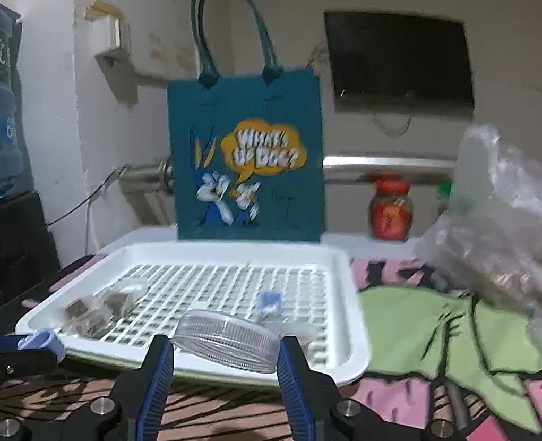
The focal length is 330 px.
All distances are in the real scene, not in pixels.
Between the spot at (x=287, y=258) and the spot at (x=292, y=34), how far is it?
~151.3 cm
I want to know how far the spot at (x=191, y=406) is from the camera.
20.5 cm from the camera.
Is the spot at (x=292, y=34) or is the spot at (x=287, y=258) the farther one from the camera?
The spot at (x=292, y=34) is farther.
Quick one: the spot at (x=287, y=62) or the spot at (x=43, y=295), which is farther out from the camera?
The spot at (x=287, y=62) is farther.
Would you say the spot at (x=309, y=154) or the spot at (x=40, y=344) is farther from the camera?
The spot at (x=309, y=154) is the more distant one.
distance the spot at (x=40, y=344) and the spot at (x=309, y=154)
That's roughly 45.0 cm.
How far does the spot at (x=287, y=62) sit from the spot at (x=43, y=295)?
I get 158.2 cm.
